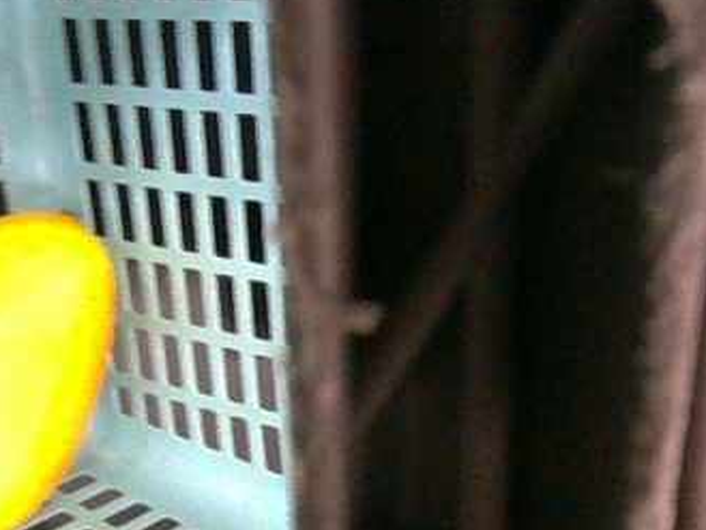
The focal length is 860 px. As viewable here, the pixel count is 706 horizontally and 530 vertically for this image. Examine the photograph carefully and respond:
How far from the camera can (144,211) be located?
32.3 cm

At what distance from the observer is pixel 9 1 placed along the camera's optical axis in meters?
0.326

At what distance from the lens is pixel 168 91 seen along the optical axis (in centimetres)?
30.1

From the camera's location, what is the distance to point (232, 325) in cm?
31.2

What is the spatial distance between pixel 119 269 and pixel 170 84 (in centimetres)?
7.5

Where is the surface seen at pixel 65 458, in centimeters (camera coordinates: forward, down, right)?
(30.8, 6.8, -9.9)

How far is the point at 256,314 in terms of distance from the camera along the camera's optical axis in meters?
0.303

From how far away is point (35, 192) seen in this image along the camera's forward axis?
0.339m

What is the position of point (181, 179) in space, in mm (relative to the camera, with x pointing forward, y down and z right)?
(306, -28, -57)

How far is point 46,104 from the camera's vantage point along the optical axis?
334mm

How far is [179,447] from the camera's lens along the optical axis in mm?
345

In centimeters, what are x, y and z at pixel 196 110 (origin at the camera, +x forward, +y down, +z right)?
(29.4, -4.9, -4.9)

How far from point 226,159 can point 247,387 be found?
0.081 meters

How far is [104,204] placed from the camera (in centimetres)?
33.4

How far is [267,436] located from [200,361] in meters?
0.038
